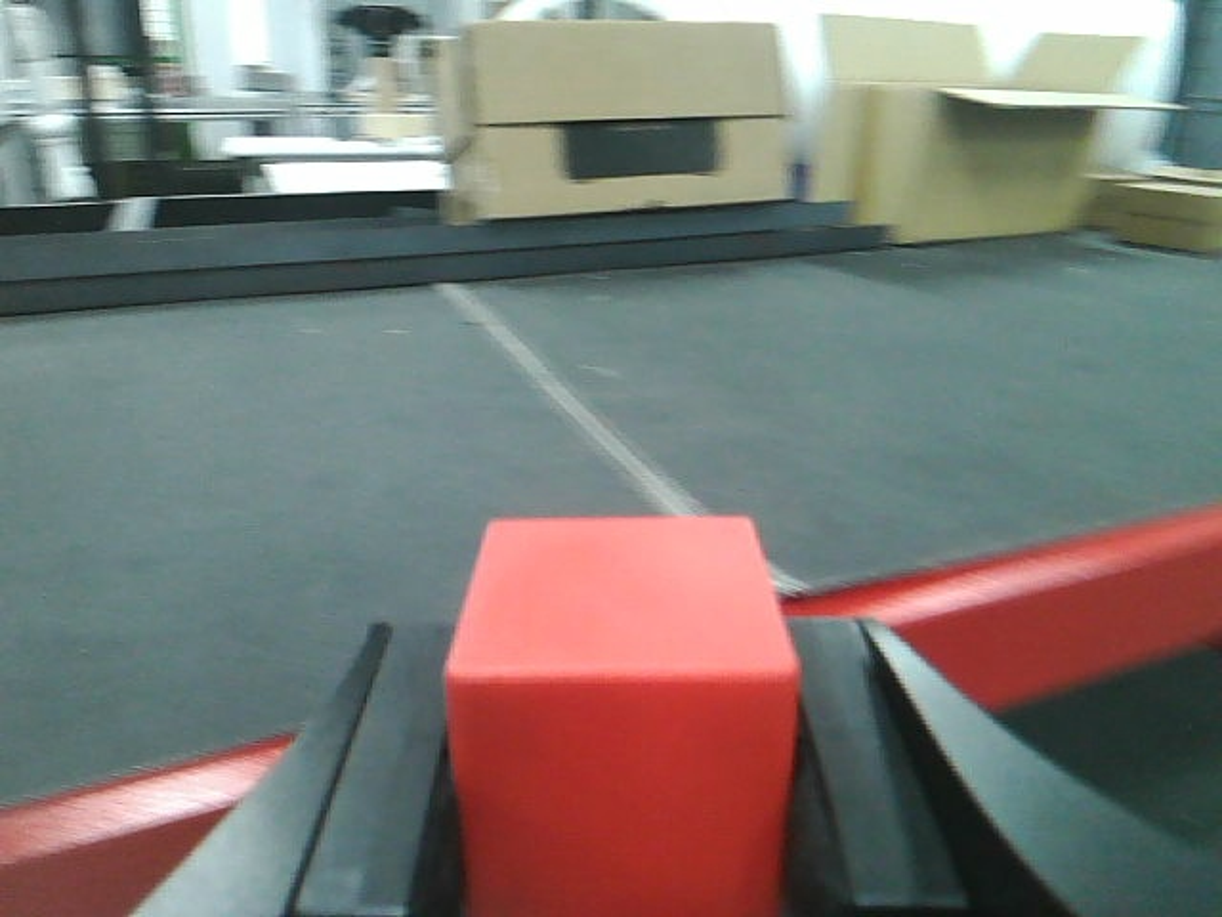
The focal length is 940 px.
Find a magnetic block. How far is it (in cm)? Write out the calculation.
Position in the image: (621, 717)
Opposite edges: (447, 716), (797, 716)
Apparent span = 797 - 447 = 350 px
Physical span ≈ 3.3 cm
Depth = focal length · physical span / apparent span = 940 · 3.3 / 350 = 8.9 cm
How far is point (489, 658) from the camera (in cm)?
8.5
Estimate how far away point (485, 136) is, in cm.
131.7
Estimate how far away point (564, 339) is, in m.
1.100
